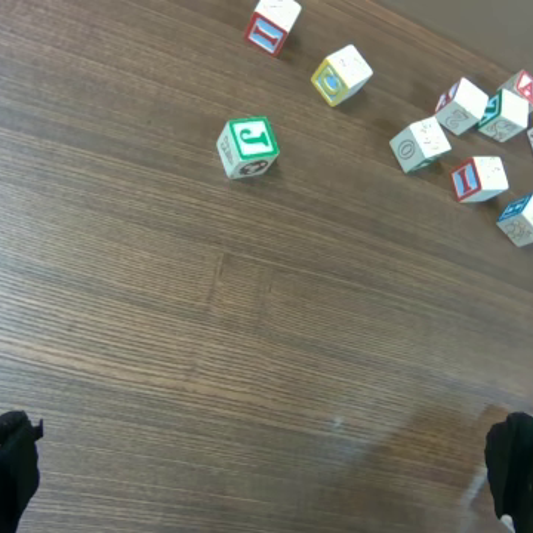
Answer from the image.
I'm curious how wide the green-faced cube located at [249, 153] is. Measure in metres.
0.040 metres

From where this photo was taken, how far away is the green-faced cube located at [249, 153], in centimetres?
31.7 centimetres

